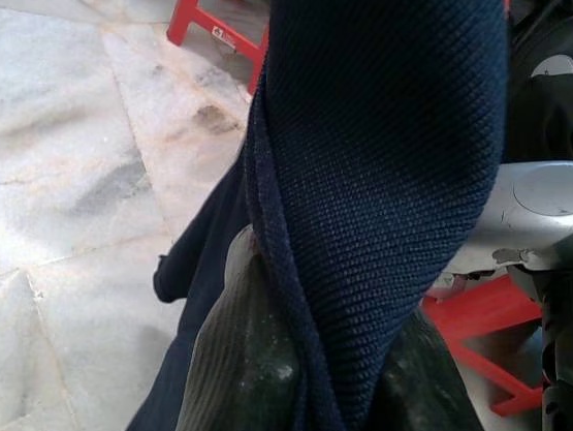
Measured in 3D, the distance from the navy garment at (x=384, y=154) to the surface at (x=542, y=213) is 28.4 centimetres.
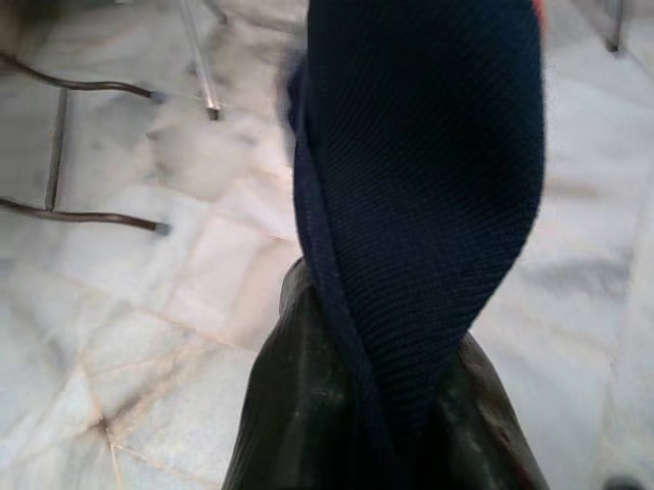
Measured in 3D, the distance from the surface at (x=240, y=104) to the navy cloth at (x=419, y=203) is 114.1 centimetres.
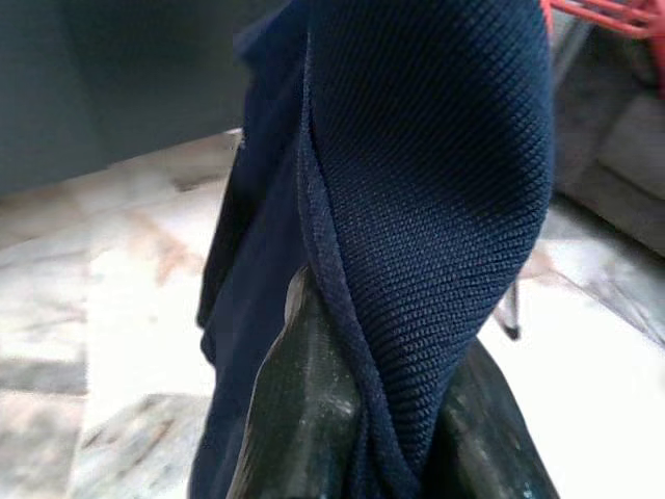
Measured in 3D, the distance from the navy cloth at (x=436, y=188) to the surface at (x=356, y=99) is 1.8 centimetres.
